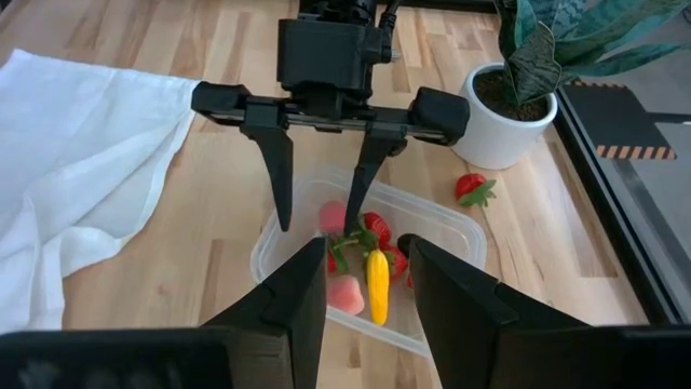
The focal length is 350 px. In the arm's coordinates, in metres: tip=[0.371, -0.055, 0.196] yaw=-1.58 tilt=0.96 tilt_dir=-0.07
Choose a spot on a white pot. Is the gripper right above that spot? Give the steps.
White pot: at (492, 145)
Where the gripper would land: (333, 361)
Error right in the image: about 0.164 m
Error up in the image: about 0.208 m
Image right, in the arm's axes = (cos(yaw), sin(yaw)) = (cos(-1.58), sin(-1.58)) = (-0.009, -1.000)
Image up, in the arm's axes = (-sin(yaw), cos(yaw)) = (1.000, -0.009)
Move = error right * image right + error up * image up = 0.164 * (-0.009, -1.000) + 0.208 * (1.000, -0.009) = (0.207, -0.166) m
Goal = tip + move = (0.371, -0.055) + (0.207, -0.166) = (0.578, -0.221) m
Length of the move = sqrt(0.207^2 + (-0.166)^2) = 0.265 m
Lined up (within 0.02 m)? 0.265 >= 0.02, so no
